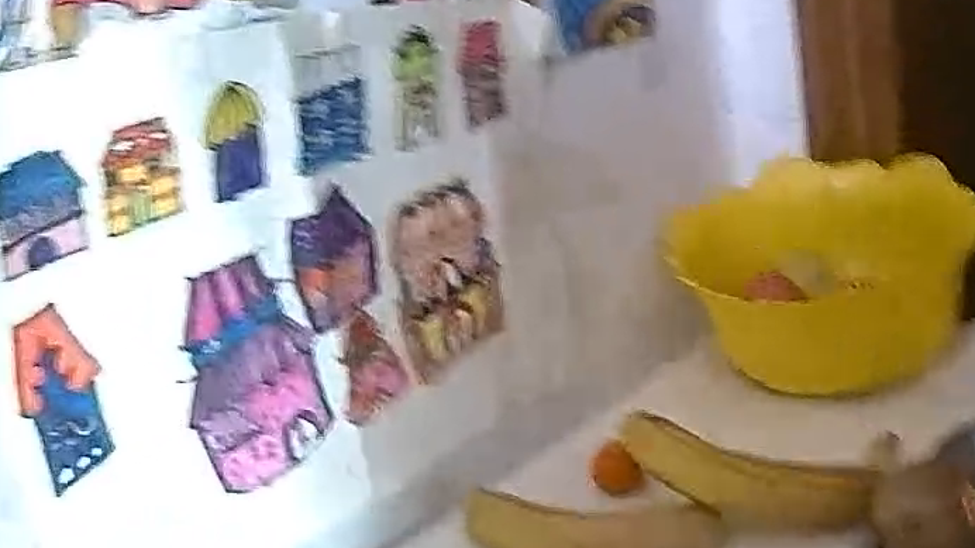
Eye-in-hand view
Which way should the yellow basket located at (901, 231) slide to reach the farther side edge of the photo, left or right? left
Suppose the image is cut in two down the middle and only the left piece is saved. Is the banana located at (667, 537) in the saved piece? no
